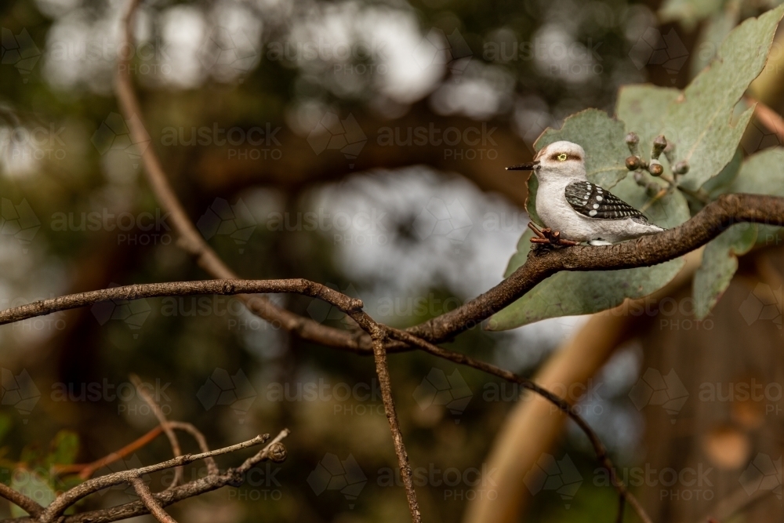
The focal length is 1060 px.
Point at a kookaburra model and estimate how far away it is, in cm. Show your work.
Position in the image: (578, 202)
Edges: (527, 163), (632, 238)
Size in the image = √((632 − 527)² + (238 − 163)²) = 129 px
Real size ≈ 5.5 cm
Depth = focal length × real size / size in the image = 1060 × 5.5 / 129 = 45.2 cm
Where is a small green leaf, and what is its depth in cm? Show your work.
Position in the image: (594, 282)
Edges: (491, 329), (688, 216)
Size in the image = √((688 − 491)² + (329 − 216)²) = 227 px
Real size ≈ 10.1 cm
Depth = focal length × real size / size in the image = 1060 × 10.1 / 227 = 47.2 cm
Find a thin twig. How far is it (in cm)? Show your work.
Position in the image: (163, 426)
Edges: (135, 374), (182, 482)
Size in the image = √((182 − 135)² + (482 − 374)²) = 118 px
Real size ≈ 5.7 cm
Depth = focal length × real size / size in the image = 1060 × 5.7 / 118 = 51.2 cm
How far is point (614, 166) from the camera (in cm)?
49.0
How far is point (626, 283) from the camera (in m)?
0.475
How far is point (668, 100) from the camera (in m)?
0.529
